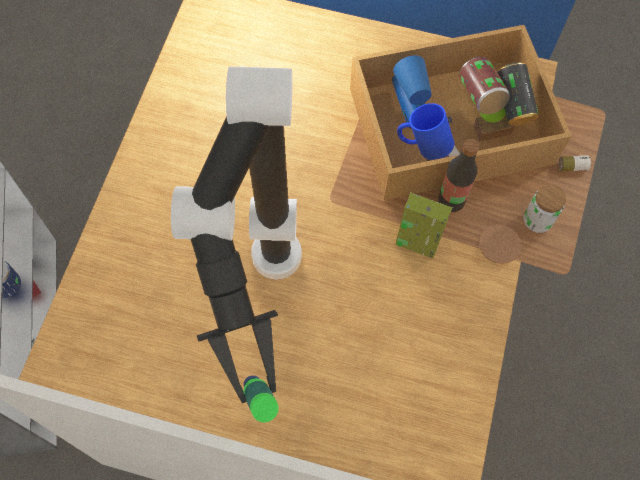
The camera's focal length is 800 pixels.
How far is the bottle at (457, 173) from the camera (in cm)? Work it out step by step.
Real size: about 5.8 cm
Opposite edges: (447, 170), (474, 179)
Size in pixels = sqrt((474 - 447)^2 + (179 - 170)^2) = 28 px
Depth = focal length * real size / size in pixels = 800 * 5.8 / 28 = 165.7 cm
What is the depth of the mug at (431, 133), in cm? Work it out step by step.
Real size: about 11.6 cm
Opposite edges: (411, 114), (451, 151)
Size in pixels = sqrt((451 - 411)^2 + (151 - 114)^2) = 54 px
Depth = focal length * real size / size in pixels = 800 * 11.6 / 54 = 171.9 cm
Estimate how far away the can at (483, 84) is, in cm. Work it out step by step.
Real size: about 12.6 cm
Opposite edges: (470, 60), (498, 110)
Size in pixels = sqrt((498 - 470)^2 + (110 - 60)^2) = 57 px
Depth = focal length * real size / size in pixels = 800 * 12.6 / 57 = 176.8 cm
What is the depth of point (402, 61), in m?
1.725
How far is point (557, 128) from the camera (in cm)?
172.2
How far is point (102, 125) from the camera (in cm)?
277.8
